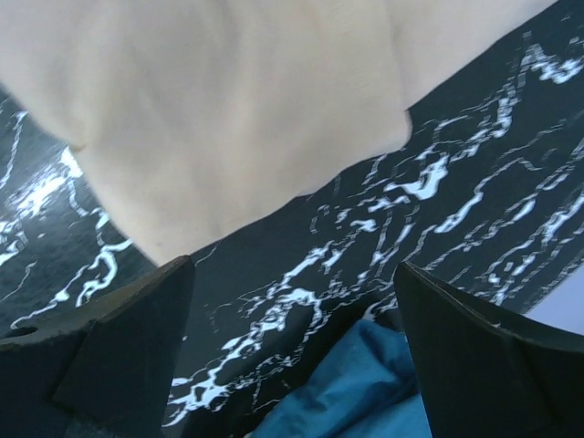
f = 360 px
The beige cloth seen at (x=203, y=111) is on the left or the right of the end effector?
Left!
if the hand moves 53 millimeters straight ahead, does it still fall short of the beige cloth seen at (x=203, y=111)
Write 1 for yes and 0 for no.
1
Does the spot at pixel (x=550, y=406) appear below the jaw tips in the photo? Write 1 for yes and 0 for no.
1
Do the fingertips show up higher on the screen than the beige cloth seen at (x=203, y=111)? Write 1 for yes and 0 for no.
0
